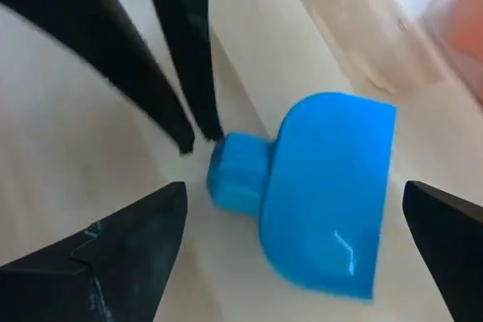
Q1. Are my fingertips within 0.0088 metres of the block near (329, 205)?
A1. no

